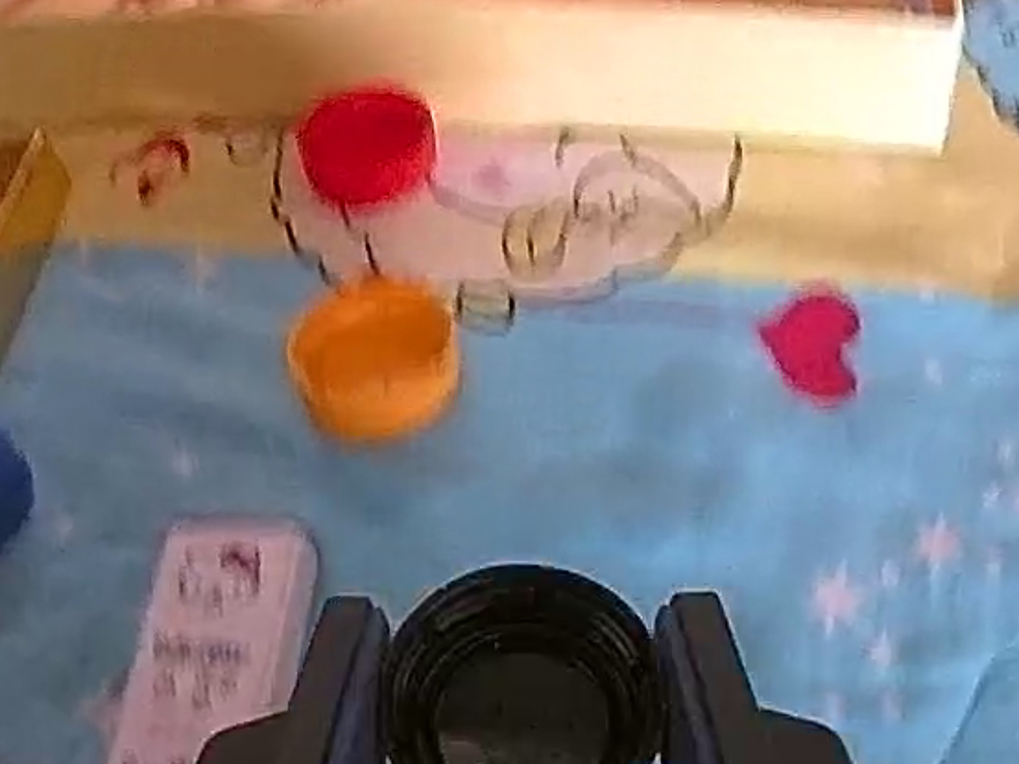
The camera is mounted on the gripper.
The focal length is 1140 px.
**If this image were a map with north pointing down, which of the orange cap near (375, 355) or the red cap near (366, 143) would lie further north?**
the orange cap

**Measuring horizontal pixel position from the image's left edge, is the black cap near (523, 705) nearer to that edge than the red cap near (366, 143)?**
no

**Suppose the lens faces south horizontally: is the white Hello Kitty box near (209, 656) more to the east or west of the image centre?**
east

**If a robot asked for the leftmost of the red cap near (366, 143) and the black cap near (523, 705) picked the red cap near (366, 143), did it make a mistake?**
no

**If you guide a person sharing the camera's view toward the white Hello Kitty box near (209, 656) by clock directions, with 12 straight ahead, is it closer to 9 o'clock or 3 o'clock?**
9 o'clock

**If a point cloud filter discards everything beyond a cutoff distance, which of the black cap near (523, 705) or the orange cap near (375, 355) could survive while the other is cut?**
the black cap

